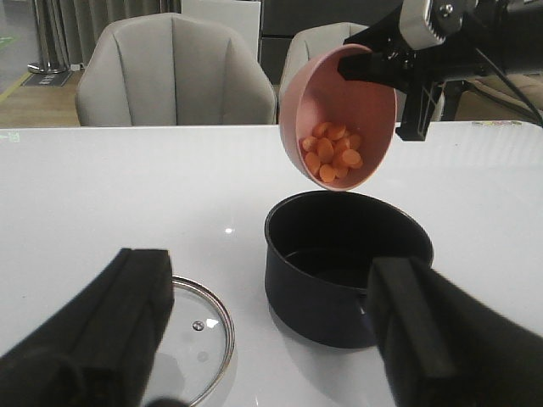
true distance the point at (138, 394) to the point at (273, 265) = 0.323 meters
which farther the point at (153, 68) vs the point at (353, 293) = the point at (153, 68)
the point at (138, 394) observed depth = 0.088 meters
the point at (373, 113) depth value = 0.417 meters
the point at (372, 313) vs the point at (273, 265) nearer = the point at (372, 313)
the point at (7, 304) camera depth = 0.429 meters
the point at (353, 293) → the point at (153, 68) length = 0.898 meters
